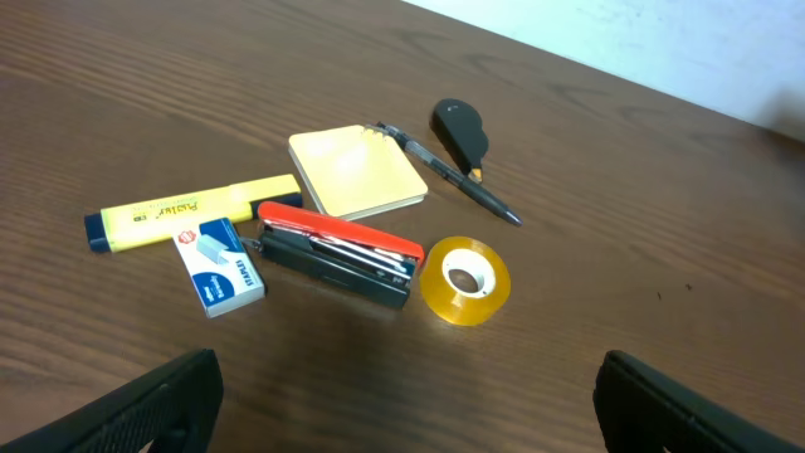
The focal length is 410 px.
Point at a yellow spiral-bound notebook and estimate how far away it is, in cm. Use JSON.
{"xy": [361, 178], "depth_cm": 29.4}
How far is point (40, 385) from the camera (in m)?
0.17
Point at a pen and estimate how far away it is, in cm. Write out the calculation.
Location: (476, 193)
Endpoints: (377, 123), (521, 223)
Size in the image = √((521 − 377)² + (223 − 123)²) = 175 px
Real size ≈ 14.5 cm
Depth = focal length × real size / size in the image = 410 × 14.5 / 175 = 34.0 cm
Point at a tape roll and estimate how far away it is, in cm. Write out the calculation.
Location: (459, 253)
Endpoints: (432, 249), (494, 311)
Size in the image = √((494 − 432)² + (311 − 249)²) = 88 px
Real size ≈ 5.4 cm
Depth = focal length × real size / size in the image = 410 × 5.4 / 88 = 25.2 cm
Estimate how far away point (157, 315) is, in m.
0.21
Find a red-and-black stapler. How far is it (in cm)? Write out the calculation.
Location: (365, 259)
Endpoints: (260, 219), (411, 278)
Size in the image = √((411 − 260)² + (278 − 219)²) = 162 px
Real size ≈ 9.5 cm
Depth = focal length × real size / size in the image = 410 × 9.5 / 162 = 24.0 cm
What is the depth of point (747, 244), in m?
0.40
